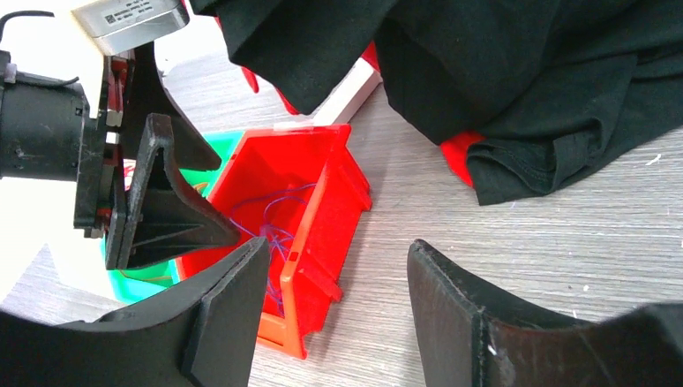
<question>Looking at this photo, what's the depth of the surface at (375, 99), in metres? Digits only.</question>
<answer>0.449</answer>
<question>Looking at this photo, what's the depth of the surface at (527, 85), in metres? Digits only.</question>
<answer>0.275</answer>
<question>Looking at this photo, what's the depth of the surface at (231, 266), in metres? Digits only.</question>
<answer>0.111</answer>
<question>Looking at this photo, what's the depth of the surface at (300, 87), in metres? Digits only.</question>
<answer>0.197</answer>
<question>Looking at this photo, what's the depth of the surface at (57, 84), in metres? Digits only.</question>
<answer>0.198</answer>
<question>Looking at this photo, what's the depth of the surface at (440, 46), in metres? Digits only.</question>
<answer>0.209</answer>
